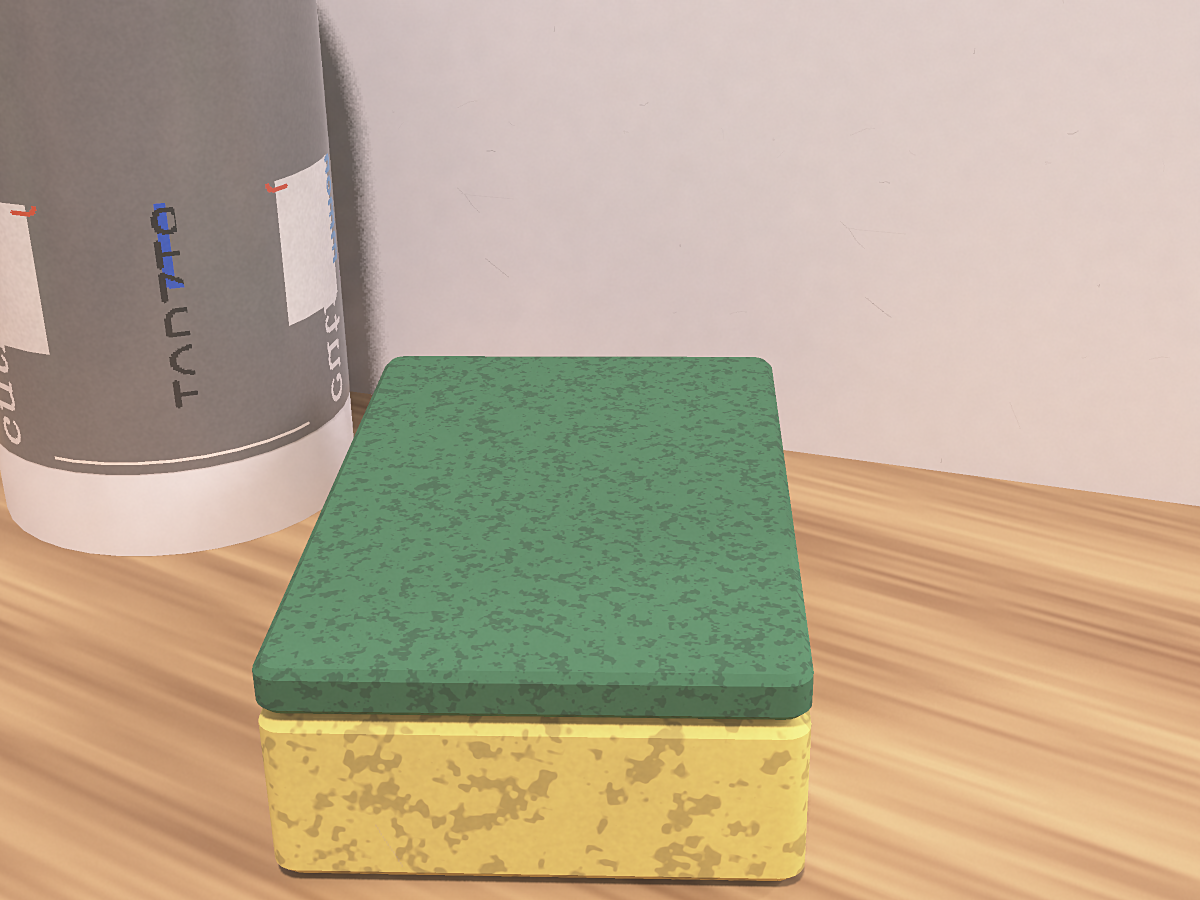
Operator: What is the distance between the camera and the sponge at pixel <547, 630>, in cm? Tell me briefly.
Robot: Close to 18.8 cm.
Operator: How far is it from the sponge at pixel <547, 630> over to the spot at pixel <67, 596>, in cm? Tell me briefly.
Robot: Roughly 10.4 cm in a straight line.
Operator: Give me the depth of the spot at pixel <594, 346>. Give it in cm. Tell me briefly.
Robot: The camera is 30.8 cm from the spot at pixel <594, 346>.
Operator: Estimate, in the real 3D scene, the distance from the spot at pixel <594, 346> to the spot at pixel <325, 451>. Give it in cm. Tell me briefly.
Robot: Around 5.7 cm, point to point.
Operator: Give the 3D distance separating the spot at pixel <777, 266> and the spot at pixel <1001, 409>. Give it in cm. Tell me briefly.
Robot: Just about 4.7 cm.
Operator: Quick check: how far is the spot at pixel <1042, 73> from the spot at pixel <594, 391>, in cm? Tell me briefly.
Robot: 8.8 cm or so.
Operator: Has the spot at pixel <325, 451> got more than 49 cm of space between it and the camera?
Robot: Nope
